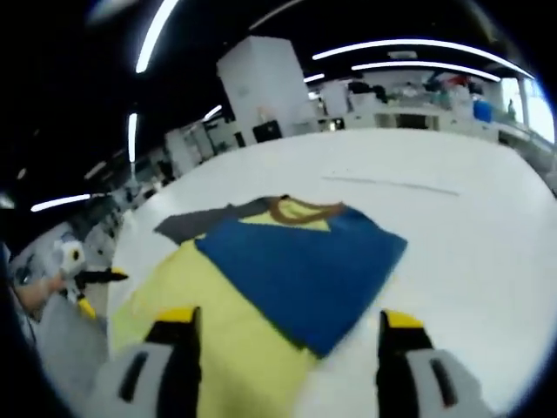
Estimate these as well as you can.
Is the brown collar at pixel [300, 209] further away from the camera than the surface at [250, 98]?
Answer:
no
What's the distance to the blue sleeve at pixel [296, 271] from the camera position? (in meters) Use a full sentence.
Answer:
Relative to the camera, the blue sleeve at pixel [296, 271] sits at a depth of 0.19 meters.
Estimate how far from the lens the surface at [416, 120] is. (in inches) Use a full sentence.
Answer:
Relative to the camera, the surface at [416, 120] sits at a depth of 81 inches.
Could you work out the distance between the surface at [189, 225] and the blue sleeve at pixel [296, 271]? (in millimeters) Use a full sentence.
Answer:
The straight-line distance between the surface at [189, 225] and the blue sleeve at pixel [296, 271] is 330 millimeters.
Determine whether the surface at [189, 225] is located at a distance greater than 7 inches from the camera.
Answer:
yes
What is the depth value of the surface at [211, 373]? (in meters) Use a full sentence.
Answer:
The depth of the surface at [211, 373] is 0.12 meters.
